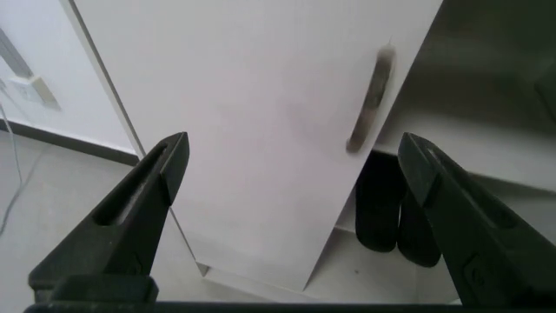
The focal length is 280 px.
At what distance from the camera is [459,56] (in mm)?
372

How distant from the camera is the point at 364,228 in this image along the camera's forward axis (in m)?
0.488

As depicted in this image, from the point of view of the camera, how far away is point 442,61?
384mm

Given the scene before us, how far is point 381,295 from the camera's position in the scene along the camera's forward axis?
0.603 metres

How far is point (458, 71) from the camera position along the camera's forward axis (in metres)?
0.376

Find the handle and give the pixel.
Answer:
[370,99]

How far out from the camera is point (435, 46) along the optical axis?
38.0 centimetres
